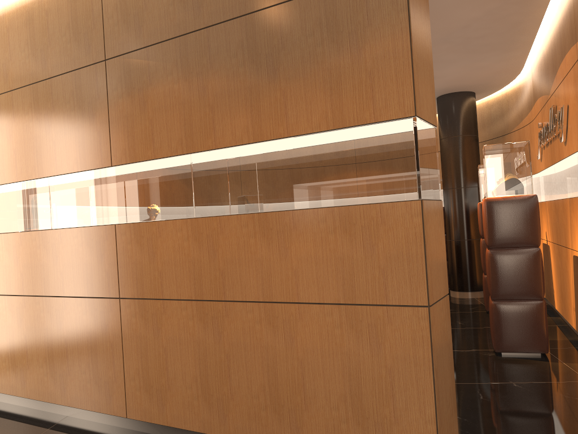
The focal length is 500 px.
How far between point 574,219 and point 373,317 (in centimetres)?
324

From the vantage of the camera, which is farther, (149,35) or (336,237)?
(149,35)

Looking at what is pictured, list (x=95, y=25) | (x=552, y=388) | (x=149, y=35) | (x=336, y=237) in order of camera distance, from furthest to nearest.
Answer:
(x=552, y=388) → (x=95, y=25) → (x=149, y=35) → (x=336, y=237)

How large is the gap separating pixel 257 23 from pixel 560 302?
16.3 ft

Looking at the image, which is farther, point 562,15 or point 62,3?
point 562,15

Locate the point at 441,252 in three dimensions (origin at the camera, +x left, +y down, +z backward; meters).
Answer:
(-0.81, 0.19, -2.65)

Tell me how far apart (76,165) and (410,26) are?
2.55 meters

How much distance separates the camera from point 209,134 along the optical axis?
305 centimetres

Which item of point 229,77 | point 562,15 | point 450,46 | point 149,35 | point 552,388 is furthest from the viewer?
point 450,46

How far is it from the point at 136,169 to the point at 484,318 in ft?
16.2

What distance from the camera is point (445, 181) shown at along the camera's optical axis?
824 cm

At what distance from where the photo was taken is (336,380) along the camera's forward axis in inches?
105

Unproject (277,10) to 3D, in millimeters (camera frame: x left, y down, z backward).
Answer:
(65, -1152, -2794)

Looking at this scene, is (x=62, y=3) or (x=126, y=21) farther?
(x=62, y=3)

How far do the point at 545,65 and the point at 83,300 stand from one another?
547 cm

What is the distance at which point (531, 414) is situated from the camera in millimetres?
3341

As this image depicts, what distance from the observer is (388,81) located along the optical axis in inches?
97.7

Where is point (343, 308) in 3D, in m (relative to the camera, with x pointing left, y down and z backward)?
(-0.29, 0.48, -2.63)

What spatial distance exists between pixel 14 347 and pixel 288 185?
9.50 feet

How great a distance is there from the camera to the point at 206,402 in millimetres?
3107

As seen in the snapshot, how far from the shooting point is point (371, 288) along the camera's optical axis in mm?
2547

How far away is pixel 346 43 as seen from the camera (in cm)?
259

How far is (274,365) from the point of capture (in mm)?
2854
